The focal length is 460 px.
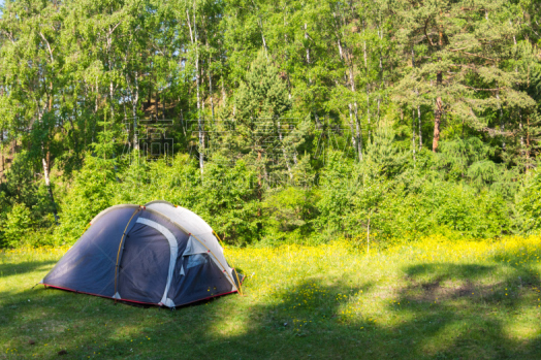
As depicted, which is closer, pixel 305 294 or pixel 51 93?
pixel 305 294

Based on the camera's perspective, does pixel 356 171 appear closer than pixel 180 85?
Yes

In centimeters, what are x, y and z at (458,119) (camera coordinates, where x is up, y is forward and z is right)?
(381, 2899, 1161)

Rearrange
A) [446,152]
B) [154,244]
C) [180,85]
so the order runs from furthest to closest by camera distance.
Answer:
[180,85]
[446,152]
[154,244]

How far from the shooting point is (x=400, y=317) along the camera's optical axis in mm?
8809

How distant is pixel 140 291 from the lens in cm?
976

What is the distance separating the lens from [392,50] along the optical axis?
3314 centimetres

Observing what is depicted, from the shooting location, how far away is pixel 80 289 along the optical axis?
406 inches

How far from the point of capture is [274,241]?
24.0m

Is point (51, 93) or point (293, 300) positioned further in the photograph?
point (51, 93)

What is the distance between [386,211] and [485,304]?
37.2 feet

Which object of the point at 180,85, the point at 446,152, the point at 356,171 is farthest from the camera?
the point at 180,85

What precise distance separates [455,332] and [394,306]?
1.57 m

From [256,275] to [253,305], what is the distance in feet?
7.09

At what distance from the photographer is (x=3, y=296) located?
409 inches

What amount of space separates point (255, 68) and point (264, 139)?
4.53 m

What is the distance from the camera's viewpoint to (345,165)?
1030 inches

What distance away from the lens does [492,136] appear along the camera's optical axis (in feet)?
97.8

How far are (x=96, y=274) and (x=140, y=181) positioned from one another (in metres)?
15.3

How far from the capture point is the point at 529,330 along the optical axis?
7844mm

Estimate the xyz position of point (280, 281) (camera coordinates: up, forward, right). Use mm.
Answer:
(-2458, 11383, 219)

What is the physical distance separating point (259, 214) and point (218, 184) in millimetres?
3952

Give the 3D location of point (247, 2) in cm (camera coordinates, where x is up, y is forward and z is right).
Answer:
(1395, 3521, -185)
